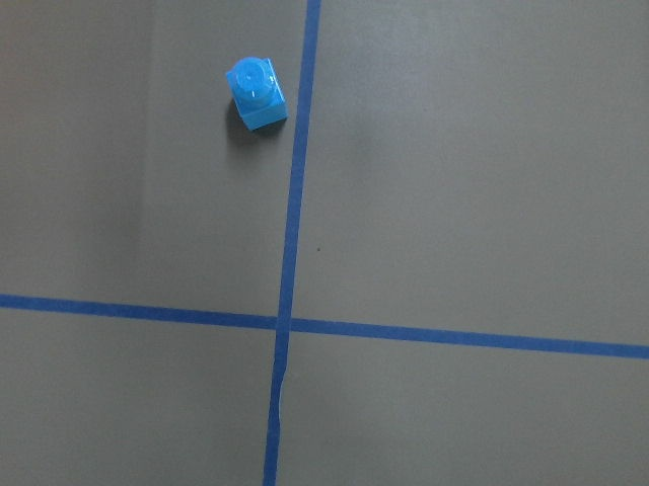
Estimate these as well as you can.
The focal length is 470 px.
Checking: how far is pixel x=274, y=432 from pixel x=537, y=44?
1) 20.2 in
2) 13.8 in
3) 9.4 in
2
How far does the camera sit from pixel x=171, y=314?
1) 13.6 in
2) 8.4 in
1
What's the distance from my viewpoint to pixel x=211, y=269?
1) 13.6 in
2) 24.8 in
1
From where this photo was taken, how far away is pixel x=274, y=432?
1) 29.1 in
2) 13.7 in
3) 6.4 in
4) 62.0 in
2
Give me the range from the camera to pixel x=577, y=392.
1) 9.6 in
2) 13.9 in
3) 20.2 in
2
